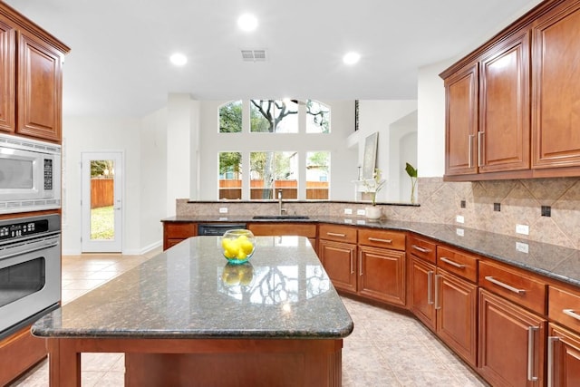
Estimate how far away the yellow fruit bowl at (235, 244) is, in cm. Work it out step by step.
Opposite edges: (237, 229), (237, 264)
Real span ≈ 17.0 cm
Apparent span = 264 − 229 = 35 px
Focal length ≈ 310 px
Depth = focal length × real span ÷ apparent span = 310 × 17.0 ÷ 35 = 150.6 cm
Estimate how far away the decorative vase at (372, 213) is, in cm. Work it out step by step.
Opposite edges: (365, 212), (382, 212)
Real span ≈ 20.4 cm
Apparent span = 382 − 365 = 17 px
Depth = focal length × real span ÷ apparent span = 310 × 20.4 ÷ 17 = 372.0 cm
